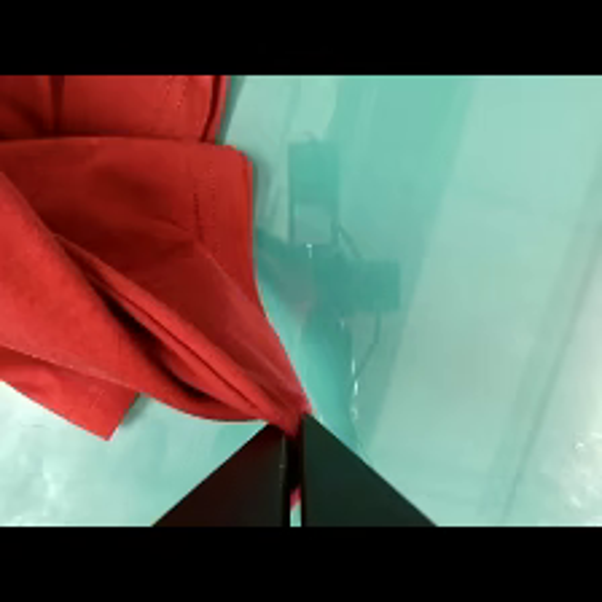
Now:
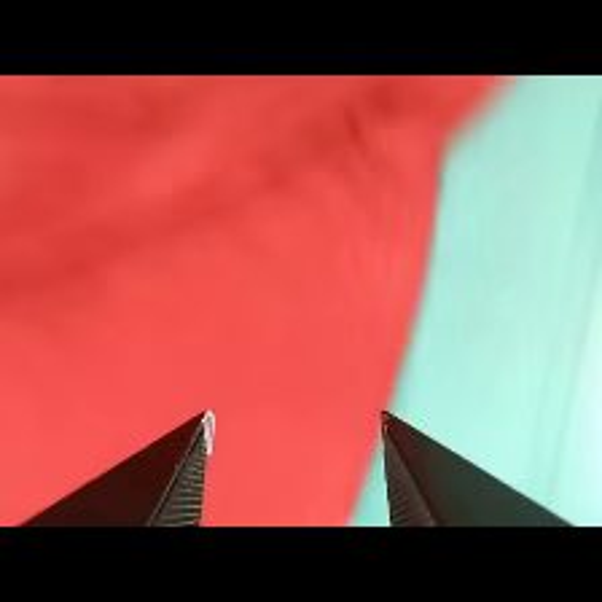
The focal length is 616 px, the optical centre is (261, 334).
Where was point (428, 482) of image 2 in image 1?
on the gripper
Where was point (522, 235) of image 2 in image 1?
out of view
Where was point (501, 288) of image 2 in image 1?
out of view
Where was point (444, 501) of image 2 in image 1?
on the gripper
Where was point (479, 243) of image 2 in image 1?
out of view
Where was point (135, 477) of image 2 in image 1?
on the gripper
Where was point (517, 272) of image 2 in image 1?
out of view
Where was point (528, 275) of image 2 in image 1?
out of view
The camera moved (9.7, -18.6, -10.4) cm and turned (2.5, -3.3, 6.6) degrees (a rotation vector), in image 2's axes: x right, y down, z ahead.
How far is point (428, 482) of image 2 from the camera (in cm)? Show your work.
Same point in image 1: it moves with the camera, so can't triangulate
Depth: about 12.8 cm
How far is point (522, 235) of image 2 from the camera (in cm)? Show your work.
Same point in image 1: out of view, so can't triangulate
Depth: about 34.5 cm
